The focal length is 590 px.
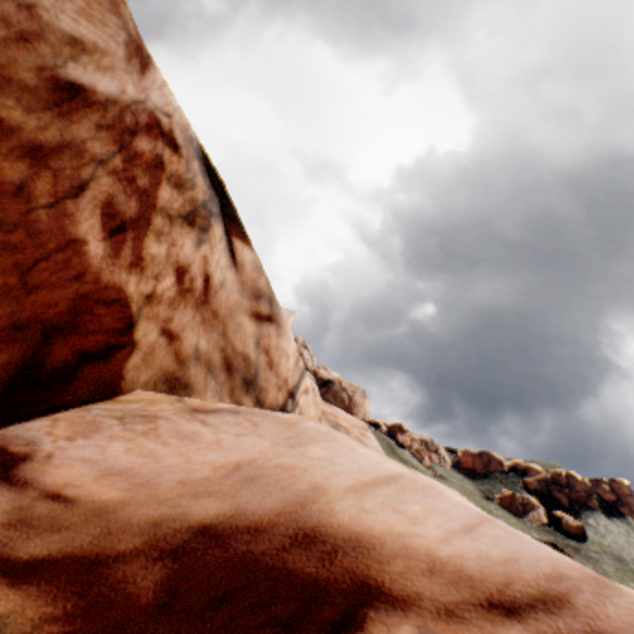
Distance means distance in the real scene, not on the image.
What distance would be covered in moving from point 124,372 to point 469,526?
163 inches

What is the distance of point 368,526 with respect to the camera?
13.4ft

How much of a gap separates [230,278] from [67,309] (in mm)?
2635

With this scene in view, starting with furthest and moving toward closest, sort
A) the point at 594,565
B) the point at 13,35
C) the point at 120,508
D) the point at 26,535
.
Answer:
the point at 594,565 → the point at 13,35 → the point at 120,508 → the point at 26,535

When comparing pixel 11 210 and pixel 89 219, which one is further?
pixel 89 219

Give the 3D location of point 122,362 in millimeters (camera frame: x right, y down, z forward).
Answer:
(-2213, 466, 6721)

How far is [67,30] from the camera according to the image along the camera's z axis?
6.05 metres

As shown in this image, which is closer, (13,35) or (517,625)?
(517,625)

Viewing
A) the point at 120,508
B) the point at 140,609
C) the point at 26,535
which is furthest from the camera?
the point at 120,508

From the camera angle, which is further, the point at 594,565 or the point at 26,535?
the point at 594,565

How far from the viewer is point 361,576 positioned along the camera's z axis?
3.55 meters

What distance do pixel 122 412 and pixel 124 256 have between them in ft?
5.91

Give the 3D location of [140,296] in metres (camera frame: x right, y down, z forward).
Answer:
(-2.13, -0.28, 7.02)

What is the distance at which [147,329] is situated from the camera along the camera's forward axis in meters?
7.07

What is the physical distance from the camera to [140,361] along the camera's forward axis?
694 cm

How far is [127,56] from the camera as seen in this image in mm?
6630

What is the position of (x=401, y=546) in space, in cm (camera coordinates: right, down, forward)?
(49, 133, 386)

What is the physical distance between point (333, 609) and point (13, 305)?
4.54 m

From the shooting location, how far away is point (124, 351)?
6.75 m

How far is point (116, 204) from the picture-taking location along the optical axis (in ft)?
22.1

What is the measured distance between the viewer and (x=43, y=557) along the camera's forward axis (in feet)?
12.7

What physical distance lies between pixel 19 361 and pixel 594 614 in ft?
17.7

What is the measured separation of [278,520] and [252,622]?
992 millimetres
